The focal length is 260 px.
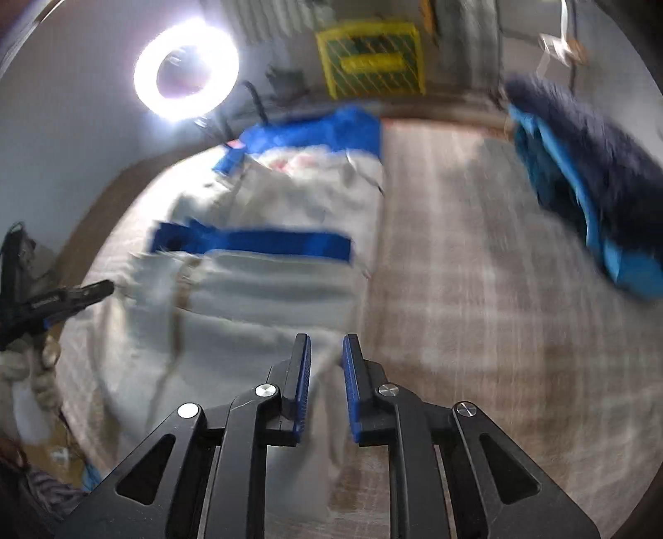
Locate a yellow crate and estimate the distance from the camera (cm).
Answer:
(373, 57), 61.1 cm

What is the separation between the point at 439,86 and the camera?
64.9 centimetres

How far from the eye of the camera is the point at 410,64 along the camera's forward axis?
0.599 metres

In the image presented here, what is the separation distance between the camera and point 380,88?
702 mm

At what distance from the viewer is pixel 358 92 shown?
737 millimetres

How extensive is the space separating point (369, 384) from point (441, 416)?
0.027 meters

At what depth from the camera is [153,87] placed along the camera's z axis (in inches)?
16.91

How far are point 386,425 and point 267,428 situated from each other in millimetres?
35

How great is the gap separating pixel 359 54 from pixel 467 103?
1.343 feet

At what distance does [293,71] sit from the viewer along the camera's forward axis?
2.588ft

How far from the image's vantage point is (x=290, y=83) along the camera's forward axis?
2.721 feet

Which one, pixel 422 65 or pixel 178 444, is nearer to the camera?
pixel 178 444

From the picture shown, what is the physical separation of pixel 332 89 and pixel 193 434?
1.000 m

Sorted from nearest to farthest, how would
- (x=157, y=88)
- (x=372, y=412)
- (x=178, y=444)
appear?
(x=178, y=444) < (x=372, y=412) < (x=157, y=88)

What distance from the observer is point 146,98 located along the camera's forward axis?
442 millimetres

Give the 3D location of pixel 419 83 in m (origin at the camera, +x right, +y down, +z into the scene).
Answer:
(0.305, -0.646, 0.652)

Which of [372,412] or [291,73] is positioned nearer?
[372,412]

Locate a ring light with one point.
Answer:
[186, 70]

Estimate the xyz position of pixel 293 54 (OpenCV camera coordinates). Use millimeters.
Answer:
(-141, -896, 754)
